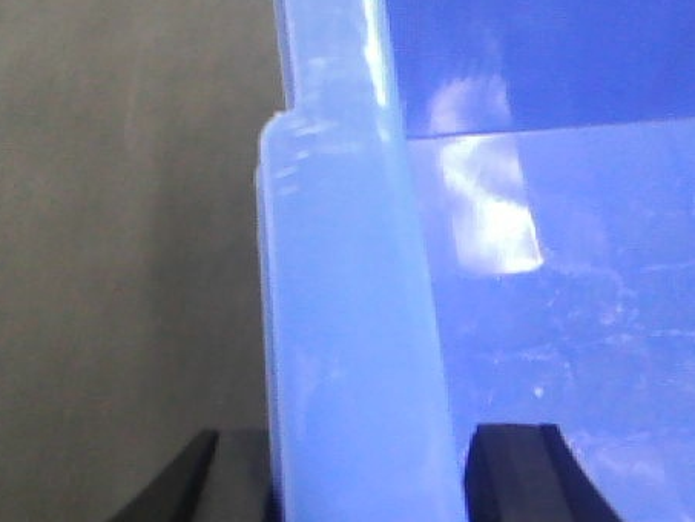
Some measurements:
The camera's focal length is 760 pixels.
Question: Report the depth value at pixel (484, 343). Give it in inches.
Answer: Around 11.0 inches.

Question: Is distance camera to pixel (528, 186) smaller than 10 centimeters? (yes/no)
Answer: No.

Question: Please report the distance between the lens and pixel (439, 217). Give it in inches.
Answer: Around 12.1 inches.

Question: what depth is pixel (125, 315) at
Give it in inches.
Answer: Around 17.6 inches.

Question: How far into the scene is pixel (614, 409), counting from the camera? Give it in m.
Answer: Around 0.269 meters.

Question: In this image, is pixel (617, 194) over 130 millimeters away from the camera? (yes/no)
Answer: Yes.

